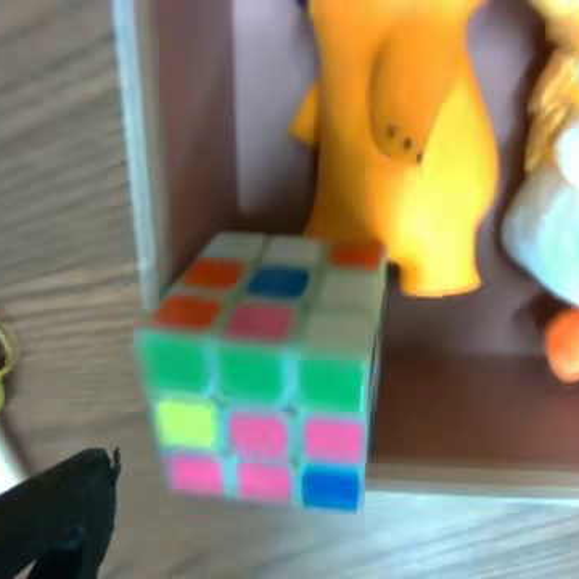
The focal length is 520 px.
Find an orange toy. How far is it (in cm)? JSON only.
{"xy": [391, 119], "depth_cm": 14.3}
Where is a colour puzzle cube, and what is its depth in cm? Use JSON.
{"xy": [256, 343], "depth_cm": 12.1}
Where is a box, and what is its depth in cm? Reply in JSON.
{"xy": [488, 433], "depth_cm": 18.7}
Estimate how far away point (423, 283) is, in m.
0.17
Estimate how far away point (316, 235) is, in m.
0.18
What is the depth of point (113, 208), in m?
0.22
